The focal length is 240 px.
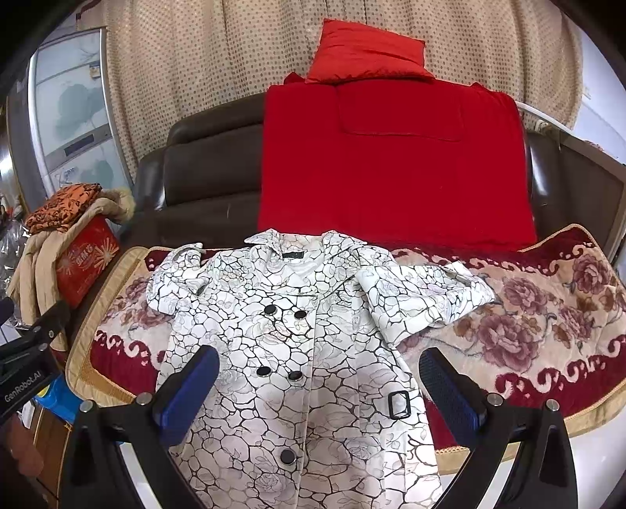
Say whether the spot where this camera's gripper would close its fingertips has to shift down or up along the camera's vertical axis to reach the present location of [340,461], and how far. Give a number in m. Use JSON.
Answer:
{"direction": "down", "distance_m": 0.190}

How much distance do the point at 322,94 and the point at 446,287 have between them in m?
0.66

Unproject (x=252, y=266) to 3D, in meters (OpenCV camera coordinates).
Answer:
(-0.147, -0.022, 0.536)

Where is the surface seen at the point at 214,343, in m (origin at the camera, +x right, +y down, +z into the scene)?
(-0.183, 0.119, 0.390)

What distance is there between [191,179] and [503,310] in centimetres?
99.5

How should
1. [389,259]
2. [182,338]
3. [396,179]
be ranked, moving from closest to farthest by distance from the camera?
[182,338]
[389,259]
[396,179]

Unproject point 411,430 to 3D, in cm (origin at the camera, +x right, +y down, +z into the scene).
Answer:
(12.3, 19.9, 24.9)

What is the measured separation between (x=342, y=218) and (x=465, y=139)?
0.46 meters

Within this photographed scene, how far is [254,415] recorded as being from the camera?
294mm

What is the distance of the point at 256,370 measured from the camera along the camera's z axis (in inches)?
13.77

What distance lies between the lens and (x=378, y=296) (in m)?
0.34

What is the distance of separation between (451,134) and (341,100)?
34.6cm

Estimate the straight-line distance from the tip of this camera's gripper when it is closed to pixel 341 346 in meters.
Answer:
0.26

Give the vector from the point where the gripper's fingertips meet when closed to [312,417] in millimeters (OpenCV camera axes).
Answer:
(-8, 153, 155)

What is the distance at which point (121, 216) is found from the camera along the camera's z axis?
69.1cm

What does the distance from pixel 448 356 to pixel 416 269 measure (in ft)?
0.59

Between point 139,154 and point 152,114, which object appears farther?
point 139,154

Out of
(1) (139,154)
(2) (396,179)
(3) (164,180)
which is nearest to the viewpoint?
(2) (396,179)

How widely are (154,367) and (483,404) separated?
1.697ft

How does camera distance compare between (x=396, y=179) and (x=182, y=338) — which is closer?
(x=182, y=338)

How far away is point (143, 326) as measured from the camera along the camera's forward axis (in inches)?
17.99

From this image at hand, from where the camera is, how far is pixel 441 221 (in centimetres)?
58.4

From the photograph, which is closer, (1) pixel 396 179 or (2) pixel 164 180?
(1) pixel 396 179

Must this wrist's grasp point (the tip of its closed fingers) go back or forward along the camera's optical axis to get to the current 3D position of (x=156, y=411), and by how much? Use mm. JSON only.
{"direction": "back", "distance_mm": 69}

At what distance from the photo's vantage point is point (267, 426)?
280mm

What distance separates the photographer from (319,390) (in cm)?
31.5

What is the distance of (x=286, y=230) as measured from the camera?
2.155 ft
